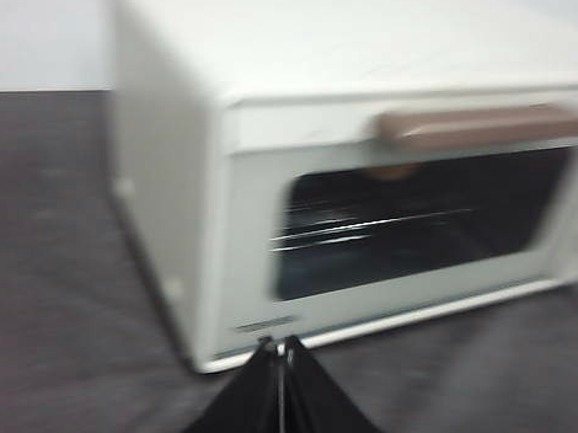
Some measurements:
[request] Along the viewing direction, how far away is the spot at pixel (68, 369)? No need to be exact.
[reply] roughly 13 in
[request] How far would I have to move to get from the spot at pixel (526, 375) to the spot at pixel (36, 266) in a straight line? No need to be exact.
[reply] roughly 14 in
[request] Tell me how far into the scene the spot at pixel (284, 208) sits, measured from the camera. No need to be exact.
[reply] roughly 11 in
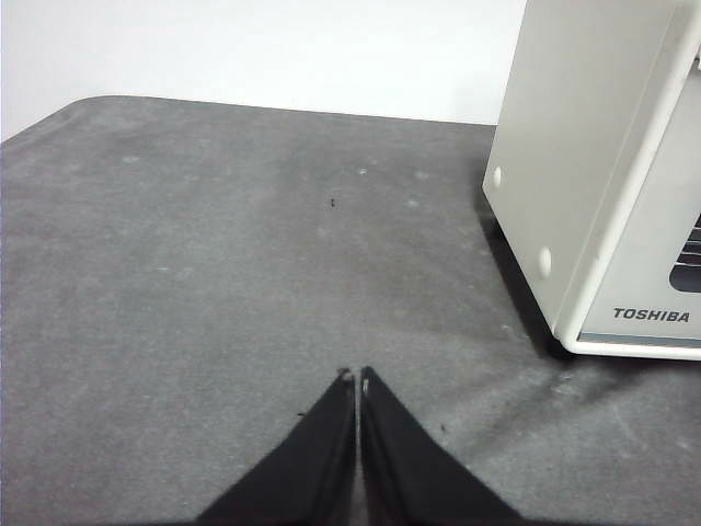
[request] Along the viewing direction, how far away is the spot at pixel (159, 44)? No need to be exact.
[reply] roughly 24 in
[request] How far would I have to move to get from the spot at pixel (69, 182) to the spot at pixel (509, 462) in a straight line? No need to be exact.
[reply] roughly 17 in
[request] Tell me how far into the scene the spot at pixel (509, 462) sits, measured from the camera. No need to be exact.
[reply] roughly 9 in
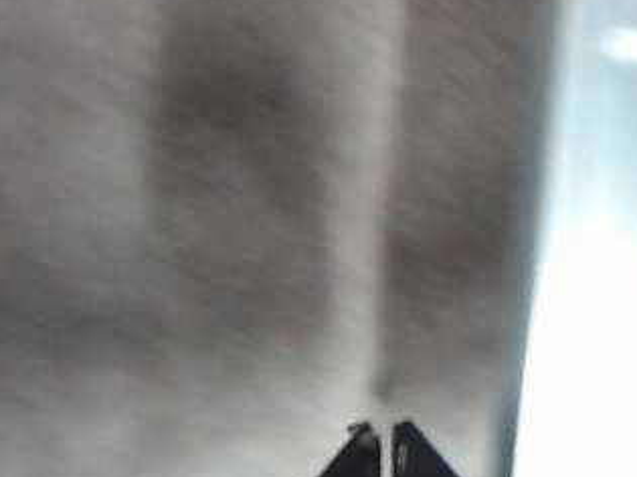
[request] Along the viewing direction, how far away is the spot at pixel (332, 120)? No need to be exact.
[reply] roughly 6 in
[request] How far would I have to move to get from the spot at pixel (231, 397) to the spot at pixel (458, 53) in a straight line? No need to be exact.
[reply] roughly 3 in
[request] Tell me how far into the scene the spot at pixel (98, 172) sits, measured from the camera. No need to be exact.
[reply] roughly 5 in
